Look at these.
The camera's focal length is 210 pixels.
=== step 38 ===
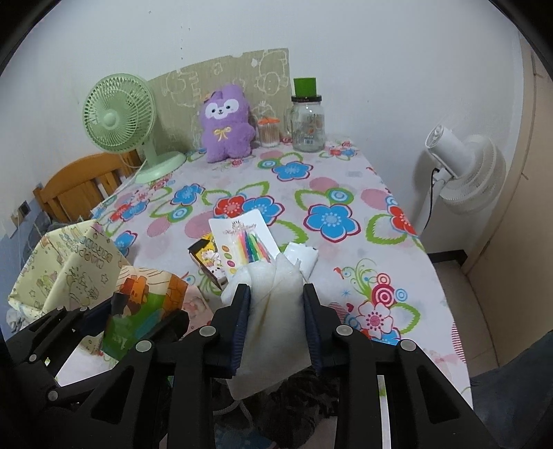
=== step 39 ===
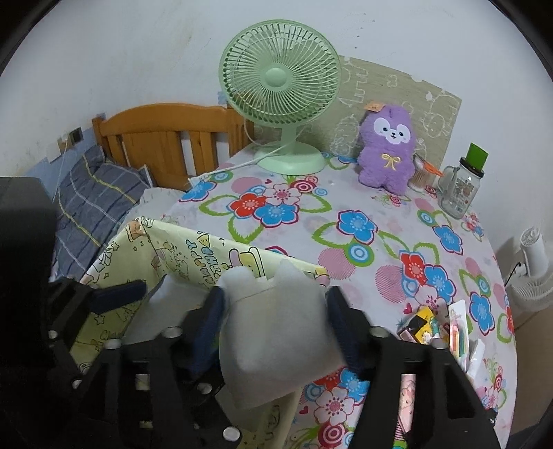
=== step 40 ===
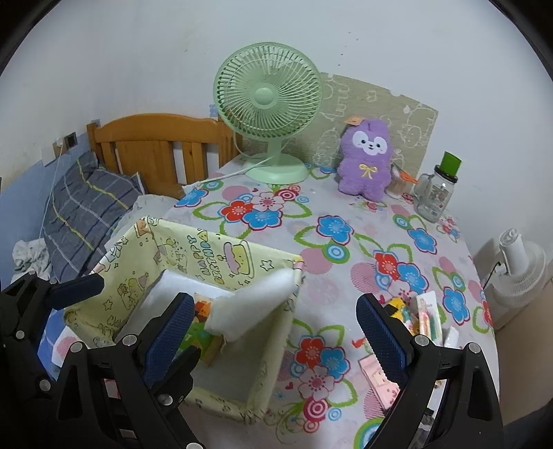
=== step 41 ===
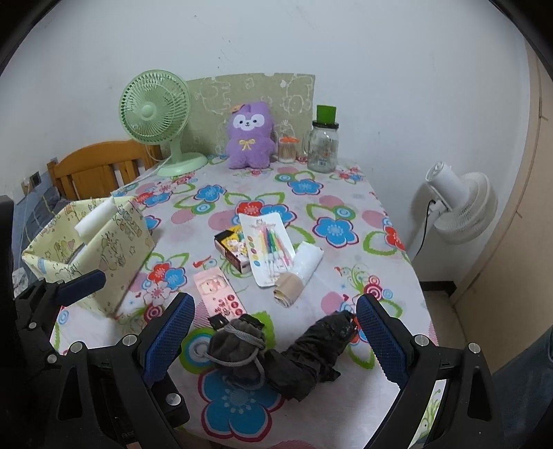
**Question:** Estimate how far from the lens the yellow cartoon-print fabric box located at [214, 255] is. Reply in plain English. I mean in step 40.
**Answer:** It's about 22.5 centimetres away.

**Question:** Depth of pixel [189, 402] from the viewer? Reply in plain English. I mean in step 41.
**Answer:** Estimated at 14.8 centimetres.

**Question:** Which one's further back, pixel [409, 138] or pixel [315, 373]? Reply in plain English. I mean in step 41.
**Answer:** Pixel [409, 138], I'd say.

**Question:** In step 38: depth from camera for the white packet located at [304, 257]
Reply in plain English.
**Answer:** Estimated at 22.6 centimetres.

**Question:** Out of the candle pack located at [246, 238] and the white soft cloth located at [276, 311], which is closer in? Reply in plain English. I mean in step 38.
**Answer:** The white soft cloth, I think.

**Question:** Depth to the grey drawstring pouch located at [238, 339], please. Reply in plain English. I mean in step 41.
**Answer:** 17.7 centimetres from the camera.

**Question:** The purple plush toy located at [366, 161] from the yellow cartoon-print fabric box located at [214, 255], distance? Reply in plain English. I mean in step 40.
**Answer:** roughly 41.1 centimetres

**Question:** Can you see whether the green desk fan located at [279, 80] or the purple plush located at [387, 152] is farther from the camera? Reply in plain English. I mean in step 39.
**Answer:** It's the purple plush.

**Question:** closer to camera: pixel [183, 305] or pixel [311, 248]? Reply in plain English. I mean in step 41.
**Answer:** Pixel [183, 305] is closest.

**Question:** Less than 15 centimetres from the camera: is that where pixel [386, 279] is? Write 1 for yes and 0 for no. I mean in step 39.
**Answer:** 0

